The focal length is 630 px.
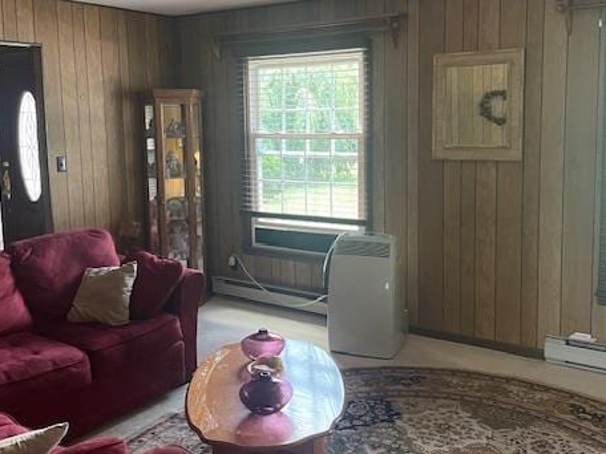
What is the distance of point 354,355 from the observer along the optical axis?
4.06 m

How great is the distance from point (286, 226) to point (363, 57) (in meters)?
1.47

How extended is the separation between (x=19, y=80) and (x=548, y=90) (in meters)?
3.88

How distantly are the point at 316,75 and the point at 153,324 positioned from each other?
2.23 metres

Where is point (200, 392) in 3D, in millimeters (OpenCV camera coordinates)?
(-414, 664, 2577)

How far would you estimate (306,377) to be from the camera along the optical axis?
2703 mm

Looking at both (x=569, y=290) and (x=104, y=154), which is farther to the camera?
(x=104, y=154)

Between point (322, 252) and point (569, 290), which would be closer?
point (569, 290)

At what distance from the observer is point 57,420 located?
9.72 feet

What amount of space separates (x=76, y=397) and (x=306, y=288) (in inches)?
87.7

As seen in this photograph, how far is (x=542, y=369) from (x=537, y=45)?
1.93 m

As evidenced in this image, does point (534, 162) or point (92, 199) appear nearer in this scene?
point (534, 162)

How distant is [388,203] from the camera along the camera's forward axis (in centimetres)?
440

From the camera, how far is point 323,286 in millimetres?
4821

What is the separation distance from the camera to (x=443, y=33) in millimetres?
3979

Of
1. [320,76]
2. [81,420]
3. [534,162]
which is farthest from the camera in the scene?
[320,76]

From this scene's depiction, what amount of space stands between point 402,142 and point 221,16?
1932mm

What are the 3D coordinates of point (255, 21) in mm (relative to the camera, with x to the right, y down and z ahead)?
(-371, -1611, 4848)

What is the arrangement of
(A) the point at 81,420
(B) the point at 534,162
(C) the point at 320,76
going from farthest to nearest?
1. (C) the point at 320,76
2. (B) the point at 534,162
3. (A) the point at 81,420

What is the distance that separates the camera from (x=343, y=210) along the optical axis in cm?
466

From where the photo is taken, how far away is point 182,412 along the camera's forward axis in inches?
131

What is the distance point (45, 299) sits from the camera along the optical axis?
11.4 feet

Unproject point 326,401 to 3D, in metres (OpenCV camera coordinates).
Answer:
(0.09, 0.68, 2.48)
